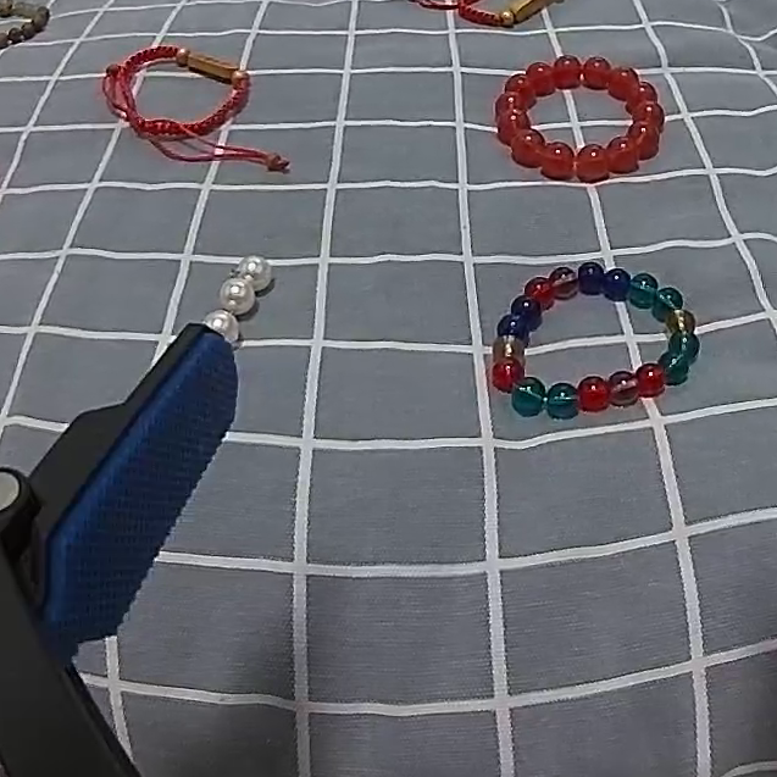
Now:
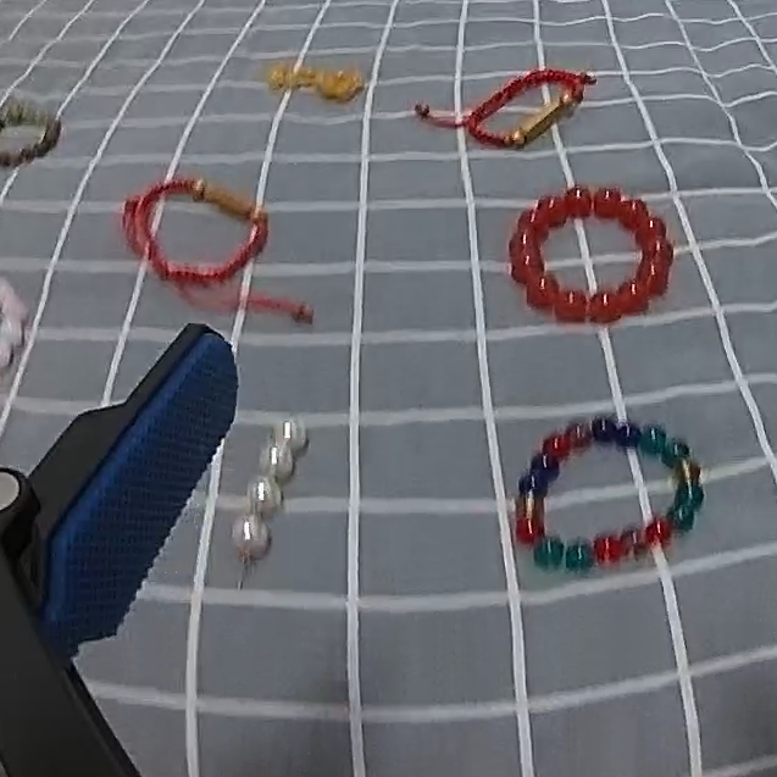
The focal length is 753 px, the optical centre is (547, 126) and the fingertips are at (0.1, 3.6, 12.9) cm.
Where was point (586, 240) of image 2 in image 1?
[574, 106]
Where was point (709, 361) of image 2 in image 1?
[702, 219]
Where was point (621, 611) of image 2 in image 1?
[608, 467]
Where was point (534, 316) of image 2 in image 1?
[519, 172]
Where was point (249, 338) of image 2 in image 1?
[221, 185]
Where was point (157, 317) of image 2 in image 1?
[130, 169]
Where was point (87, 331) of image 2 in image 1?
[57, 185]
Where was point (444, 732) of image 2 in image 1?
[402, 594]
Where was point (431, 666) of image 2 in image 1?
[391, 518]
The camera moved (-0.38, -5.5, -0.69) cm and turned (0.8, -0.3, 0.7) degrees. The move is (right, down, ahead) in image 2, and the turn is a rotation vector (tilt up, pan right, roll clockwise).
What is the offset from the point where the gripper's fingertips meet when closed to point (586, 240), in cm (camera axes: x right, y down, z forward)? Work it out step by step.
In image 1: (574, 106)
Lens distortion: small
Without the rotation = (574, 106) rotated by (-0.8, 0.3, -0.7) degrees = (578, 116)
Shift in y = 116 - 240 = -124 px
Pixels from centre = 116 - 126 = -10 px
Depth = (focal length * move down - pixels from centre * move ahead) / shift = (753 * (-5.5) - (-10) * (-0.69)) / (-124) = (-4141.5 - 6.9) / (-124) = -4148.4 / (-124) = 33.5 cm
Right of the camera = (x - centre x) * depth / focal length = (586 - 547) * 33.5 / 753 = 1.7 cm
Down from the camera = (y - centre y) * depth / focal length = (240 - 126) * 33.5 / 753 = 5.1 cm
From the fingertips = (right, down, depth) - fingertips = (1.7, 5.1, 33.5) - (0.1, 3.6, 12.9) = (1.6, 1.5, 20.6) cm
If I closed now, would that point be between the fingertips? no
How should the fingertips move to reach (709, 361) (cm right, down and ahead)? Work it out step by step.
In image 1: (702, 219)
Lens distortion: too large to triangulate
Estimated depth: about 27.9 cm
Right of the camera: about 6.3 cm
Down from the camera: about 9.2 cm
From the fingertips = (right, down, depth) - fingertips = (6.3, 9.2, 27.9) - (0.1, 3.6, 12.9) = (6.2, 5.6, 15.0) cm
If I closed now, would that point be between the fingertips? no
